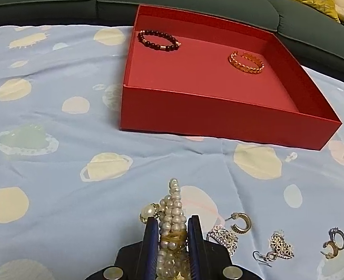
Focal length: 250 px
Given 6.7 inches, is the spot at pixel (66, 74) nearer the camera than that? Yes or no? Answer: No.
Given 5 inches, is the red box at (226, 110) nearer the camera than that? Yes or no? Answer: No.
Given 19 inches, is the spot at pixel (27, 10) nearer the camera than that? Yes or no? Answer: No.
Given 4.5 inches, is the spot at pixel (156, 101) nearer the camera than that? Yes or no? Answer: No.
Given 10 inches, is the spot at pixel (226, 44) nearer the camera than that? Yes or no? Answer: No.
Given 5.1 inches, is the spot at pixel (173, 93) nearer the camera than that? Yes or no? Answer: No.
